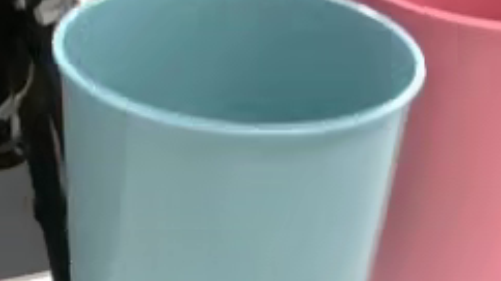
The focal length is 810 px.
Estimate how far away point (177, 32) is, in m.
0.434
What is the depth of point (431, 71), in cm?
42.6
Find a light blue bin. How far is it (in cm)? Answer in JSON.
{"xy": [226, 186], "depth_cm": 30.5}
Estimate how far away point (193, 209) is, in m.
0.312
